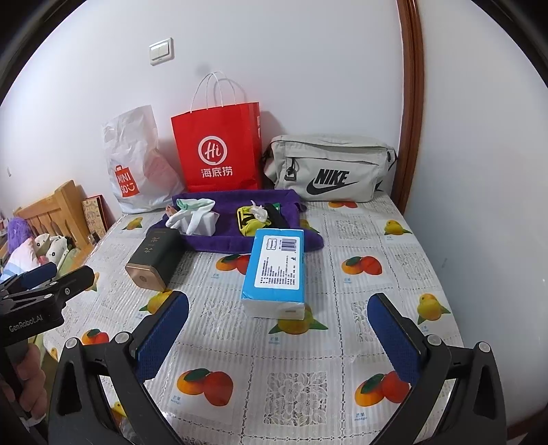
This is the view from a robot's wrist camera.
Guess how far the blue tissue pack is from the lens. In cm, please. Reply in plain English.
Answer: It's 28.8 centimetres away.
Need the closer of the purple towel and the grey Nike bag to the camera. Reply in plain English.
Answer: The closer one is the purple towel.
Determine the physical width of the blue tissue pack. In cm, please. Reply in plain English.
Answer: Probably around 8.8 centimetres.
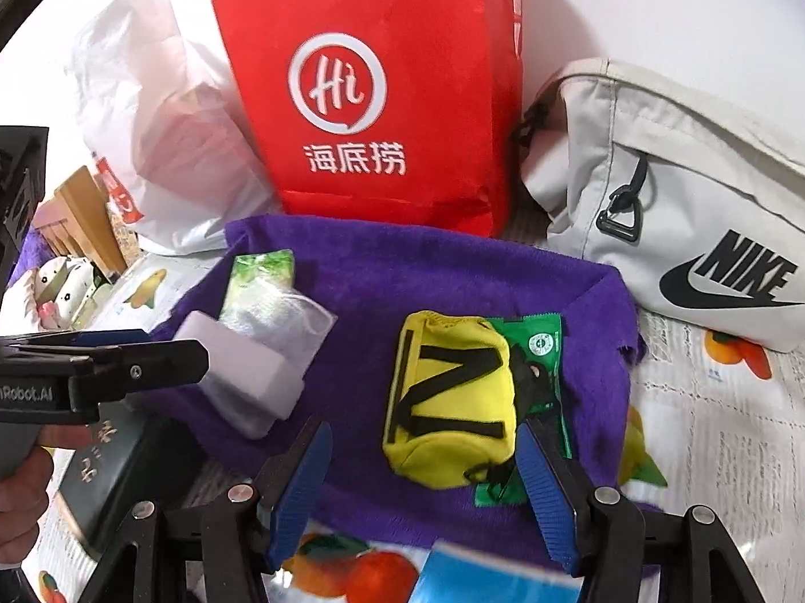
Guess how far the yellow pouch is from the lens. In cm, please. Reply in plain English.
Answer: It's 18.4 centimetres away.
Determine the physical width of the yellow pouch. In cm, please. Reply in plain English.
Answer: Probably around 7.1 centimetres.
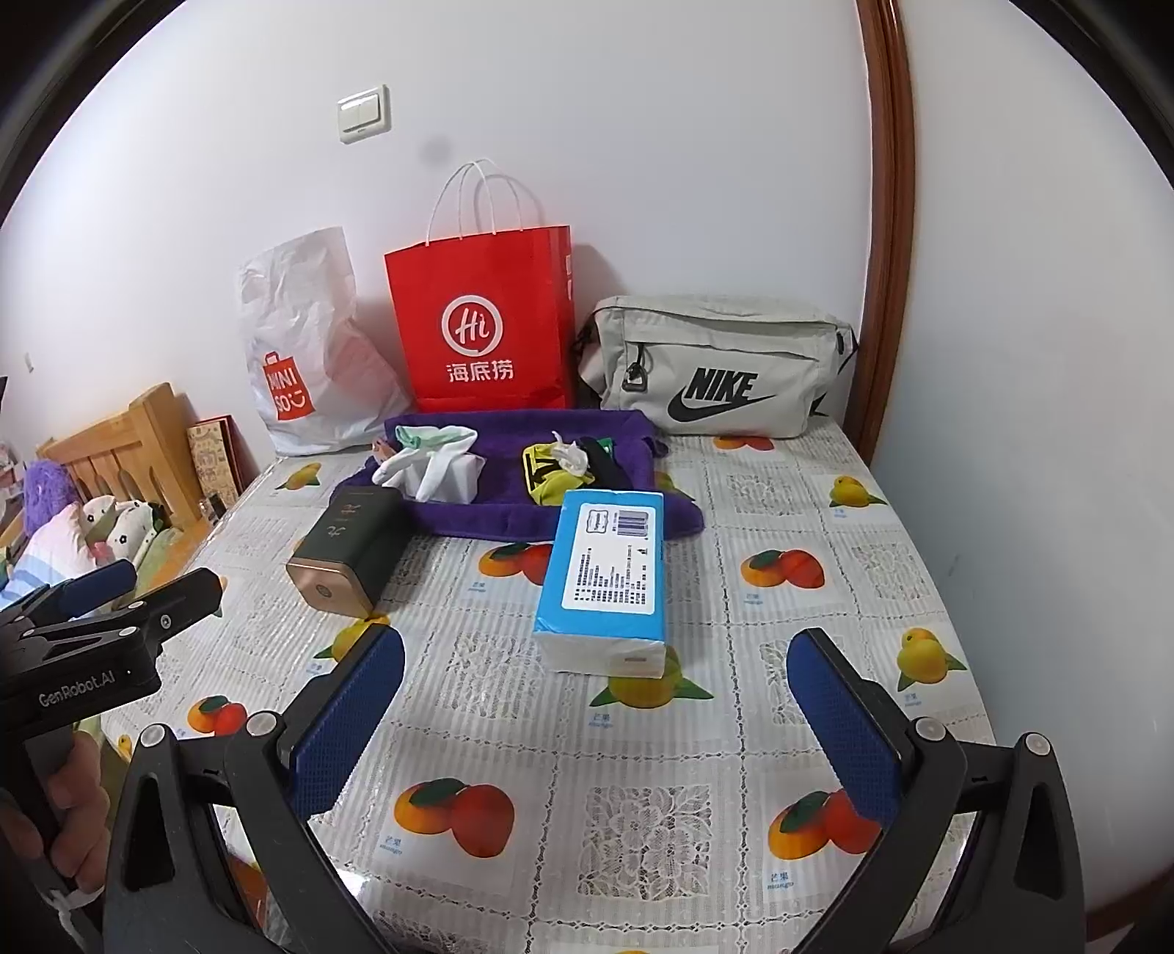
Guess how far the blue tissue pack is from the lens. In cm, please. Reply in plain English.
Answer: It's 30.9 centimetres away.
